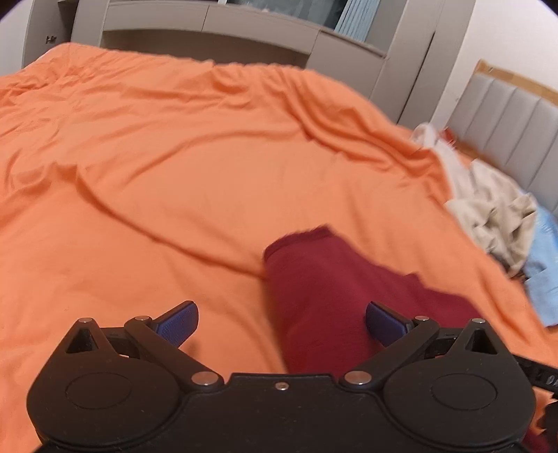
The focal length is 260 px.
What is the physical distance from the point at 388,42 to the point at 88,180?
6.072 ft

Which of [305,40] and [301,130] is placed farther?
[305,40]

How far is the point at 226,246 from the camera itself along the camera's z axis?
245 mm

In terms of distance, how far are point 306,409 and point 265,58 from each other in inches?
70.26

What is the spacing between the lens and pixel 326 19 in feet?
5.605

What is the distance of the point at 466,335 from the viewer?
0.072 m

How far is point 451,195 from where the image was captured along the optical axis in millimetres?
518

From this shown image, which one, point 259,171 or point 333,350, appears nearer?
point 333,350

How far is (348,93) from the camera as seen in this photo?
642mm

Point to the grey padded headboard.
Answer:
(505, 115)

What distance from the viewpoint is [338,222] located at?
34.2 centimetres

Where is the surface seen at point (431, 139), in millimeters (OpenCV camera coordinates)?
(498, -337, 726)

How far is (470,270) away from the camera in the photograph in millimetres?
303

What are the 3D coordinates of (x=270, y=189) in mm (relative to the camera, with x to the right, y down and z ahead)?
(-18, -71, 359)

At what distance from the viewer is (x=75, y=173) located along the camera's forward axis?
234 millimetres

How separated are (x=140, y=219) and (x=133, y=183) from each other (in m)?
0.082

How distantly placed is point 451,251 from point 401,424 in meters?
0.357

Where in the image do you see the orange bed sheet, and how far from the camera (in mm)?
(157, 174), 318 mm

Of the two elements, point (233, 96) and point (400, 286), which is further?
point (233, 96)
